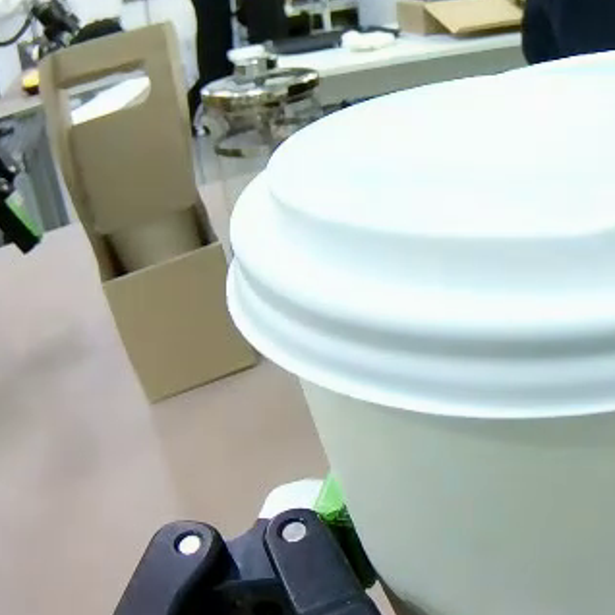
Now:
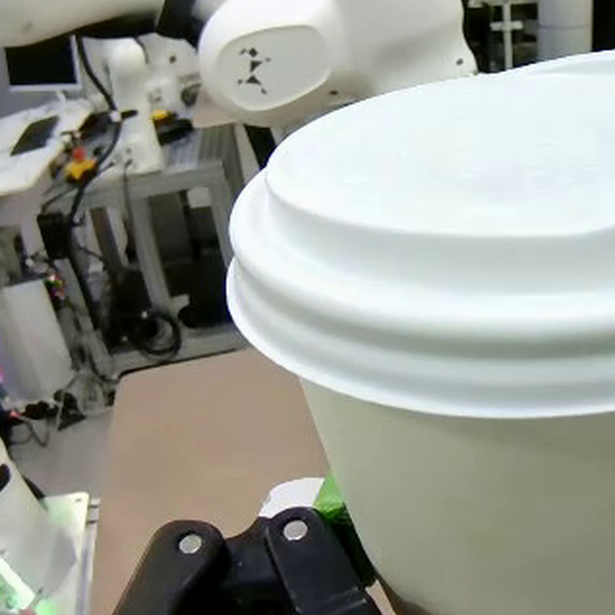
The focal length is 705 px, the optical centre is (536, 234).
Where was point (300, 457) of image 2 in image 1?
out of view
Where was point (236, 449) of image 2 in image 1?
out of view
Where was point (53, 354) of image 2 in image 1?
out of view
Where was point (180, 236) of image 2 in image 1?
hidden
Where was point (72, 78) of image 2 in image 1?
out of view
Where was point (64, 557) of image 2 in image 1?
out of view
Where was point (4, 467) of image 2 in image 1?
out of view
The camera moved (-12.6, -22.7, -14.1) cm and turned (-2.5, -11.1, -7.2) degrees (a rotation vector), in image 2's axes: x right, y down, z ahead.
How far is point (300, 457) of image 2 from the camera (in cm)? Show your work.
Same point in image 1: out of view, so can't triangulate
Depth ≈ 70.2 cm
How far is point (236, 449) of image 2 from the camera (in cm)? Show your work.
Same point in image 1: out of view, so can't triangulate
Depth ≈ 70.8 cm
